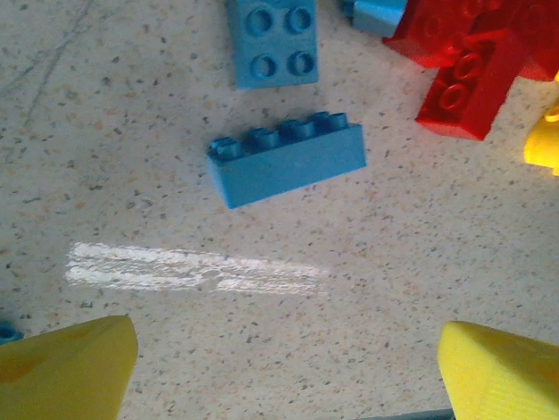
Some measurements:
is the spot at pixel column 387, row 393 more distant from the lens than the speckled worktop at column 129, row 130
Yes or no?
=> Yes
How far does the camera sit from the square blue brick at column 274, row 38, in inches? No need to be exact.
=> Close to 5 inches.
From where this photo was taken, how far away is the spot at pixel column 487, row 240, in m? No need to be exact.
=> Roughly 0.24 metres.
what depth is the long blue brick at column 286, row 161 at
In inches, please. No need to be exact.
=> It's about 5 inches away.
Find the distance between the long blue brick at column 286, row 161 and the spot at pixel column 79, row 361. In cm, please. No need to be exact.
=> Best guess: 10 centimetres.
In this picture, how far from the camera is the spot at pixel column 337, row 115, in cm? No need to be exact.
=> Approximately 15 centimetres.
